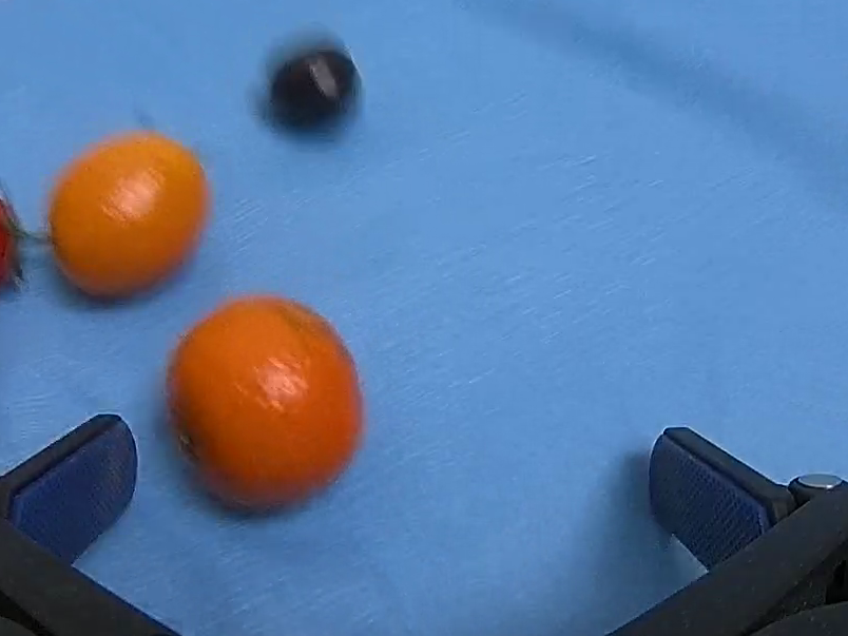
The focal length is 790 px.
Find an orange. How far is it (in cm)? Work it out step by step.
Location: (264, 384)
Edges: (215, 310), (317, 490)
Apparent size = √((317 - 215)² + (490 - 310)²) = 207 px
True size ≈ 3.4 cm
Depth = focal length × true size / apparent size = 790 × 3.4 / 207 = 13.0 cm
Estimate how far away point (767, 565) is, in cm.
6.9
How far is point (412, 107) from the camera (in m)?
0.232
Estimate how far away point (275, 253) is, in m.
0.184
